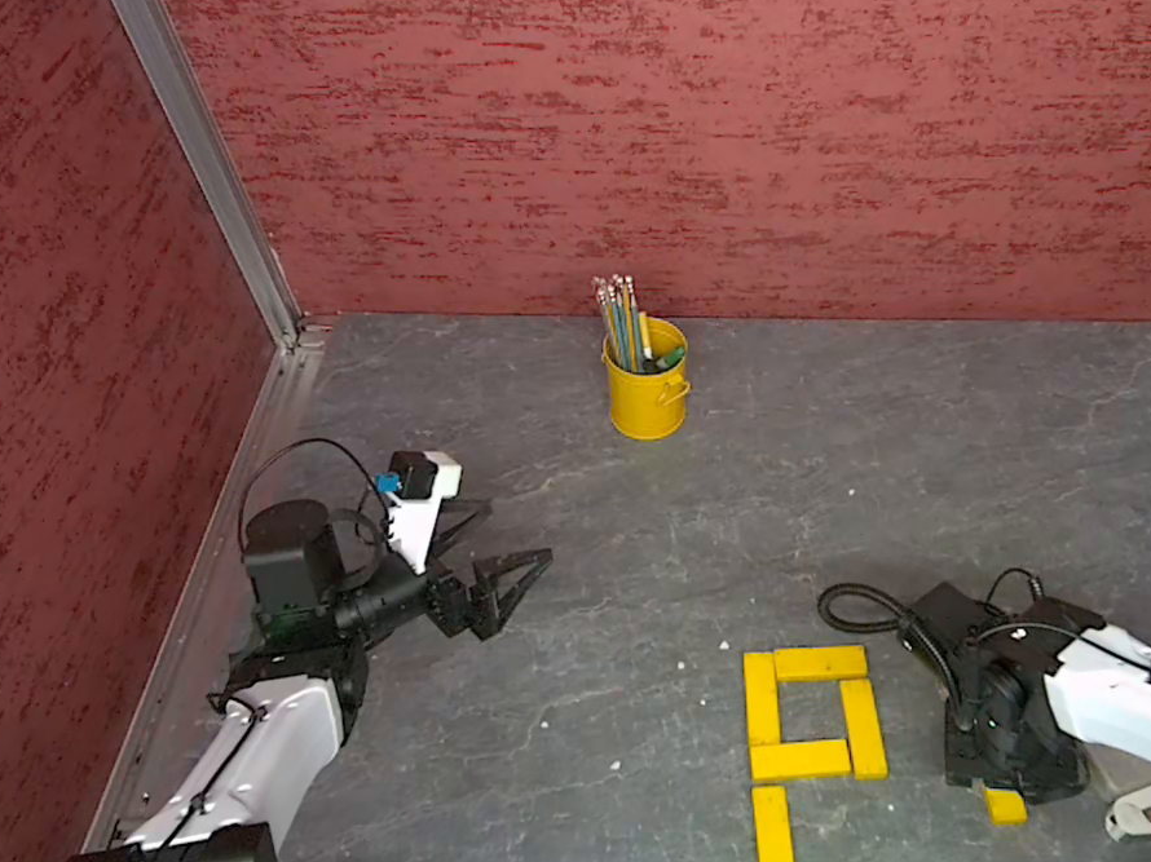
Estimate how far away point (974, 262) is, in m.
1.19
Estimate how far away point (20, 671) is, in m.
0.78
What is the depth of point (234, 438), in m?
1.17
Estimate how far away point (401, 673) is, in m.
0.92
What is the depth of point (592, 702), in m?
0.91
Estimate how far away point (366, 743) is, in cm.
88.5
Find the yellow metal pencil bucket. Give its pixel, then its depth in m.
(645, 405), 1.059 m
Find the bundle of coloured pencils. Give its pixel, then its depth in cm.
(622, 323), 103.9 cm
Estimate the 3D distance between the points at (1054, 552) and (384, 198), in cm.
87.4
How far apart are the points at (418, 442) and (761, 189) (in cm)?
50.5
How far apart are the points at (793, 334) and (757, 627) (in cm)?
42.9
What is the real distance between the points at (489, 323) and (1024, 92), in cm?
70.3
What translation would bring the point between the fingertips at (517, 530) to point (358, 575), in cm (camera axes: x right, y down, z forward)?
-10.8, 2.4, -9.1
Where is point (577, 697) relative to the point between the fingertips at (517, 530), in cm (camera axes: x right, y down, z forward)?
4.2, 17.4, 8.7
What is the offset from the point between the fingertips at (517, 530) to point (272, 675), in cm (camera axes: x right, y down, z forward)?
-12.7, 7.2, -20.0
